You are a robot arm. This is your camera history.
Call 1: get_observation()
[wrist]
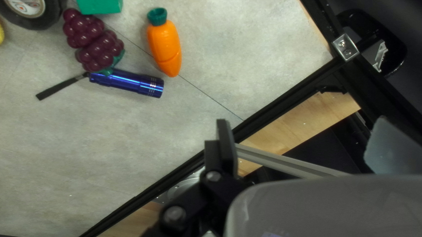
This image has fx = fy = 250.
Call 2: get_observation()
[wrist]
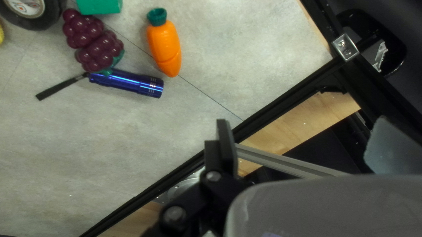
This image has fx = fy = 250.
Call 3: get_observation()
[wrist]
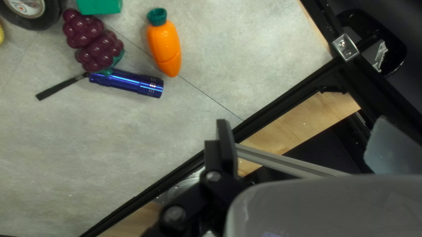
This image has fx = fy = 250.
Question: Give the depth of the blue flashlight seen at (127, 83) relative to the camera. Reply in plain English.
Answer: I'd say 312 millimetres.

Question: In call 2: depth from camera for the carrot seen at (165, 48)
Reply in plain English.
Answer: Close to 274 millimetres.

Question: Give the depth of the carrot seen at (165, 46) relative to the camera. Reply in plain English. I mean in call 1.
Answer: The depth is 272 millimetres.

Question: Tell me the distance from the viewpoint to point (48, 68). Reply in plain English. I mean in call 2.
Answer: Approximately 303 millimetres.

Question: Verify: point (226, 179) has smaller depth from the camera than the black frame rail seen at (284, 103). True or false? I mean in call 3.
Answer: True

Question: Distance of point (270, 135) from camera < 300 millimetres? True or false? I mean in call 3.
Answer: False

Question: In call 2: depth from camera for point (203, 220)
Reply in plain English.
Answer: Maybe 102 millimetres.

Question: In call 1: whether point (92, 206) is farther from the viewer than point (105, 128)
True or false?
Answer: True

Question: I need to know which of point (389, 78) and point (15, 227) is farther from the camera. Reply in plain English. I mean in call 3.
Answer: Point (15, 227) is the more distant one.

